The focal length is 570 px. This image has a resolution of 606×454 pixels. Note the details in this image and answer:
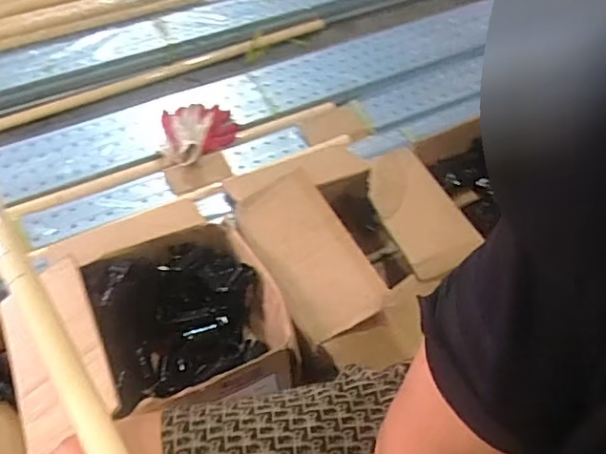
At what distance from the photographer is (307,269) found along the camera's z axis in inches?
35.67

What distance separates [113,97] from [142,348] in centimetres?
79.1

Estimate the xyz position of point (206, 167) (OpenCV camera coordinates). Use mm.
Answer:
(-199, -123, 1178)

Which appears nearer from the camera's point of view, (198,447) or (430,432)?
(430,432)

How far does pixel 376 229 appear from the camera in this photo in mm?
1103

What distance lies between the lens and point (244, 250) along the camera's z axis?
0.945 meters

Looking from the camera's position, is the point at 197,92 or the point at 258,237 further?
the point at 197,92

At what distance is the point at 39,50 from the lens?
1364mm

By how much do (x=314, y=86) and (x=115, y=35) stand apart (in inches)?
20.38

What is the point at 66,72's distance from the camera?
1.360m

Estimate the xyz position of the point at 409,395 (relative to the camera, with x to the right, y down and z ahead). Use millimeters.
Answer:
(67, 106, 364)

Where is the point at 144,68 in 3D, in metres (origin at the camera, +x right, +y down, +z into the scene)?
(-0.404, -0.406, 1.457)

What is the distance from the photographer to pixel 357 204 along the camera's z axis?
1086 mm

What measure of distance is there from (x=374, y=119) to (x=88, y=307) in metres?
0.786

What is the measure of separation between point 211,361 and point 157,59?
0.875 metres

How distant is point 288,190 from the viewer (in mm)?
982

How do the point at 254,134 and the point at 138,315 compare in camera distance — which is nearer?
the point at 138,315

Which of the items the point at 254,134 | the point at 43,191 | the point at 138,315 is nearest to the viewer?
the point at 138,315

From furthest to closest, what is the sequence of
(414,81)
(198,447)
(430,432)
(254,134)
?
(414,81) → (254,134) → (198,447) → (430,432)

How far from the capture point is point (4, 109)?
1.330 metres

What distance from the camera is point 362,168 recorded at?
106.6 cm

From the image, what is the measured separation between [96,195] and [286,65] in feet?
1.875

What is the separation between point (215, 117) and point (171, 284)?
1.596 feet
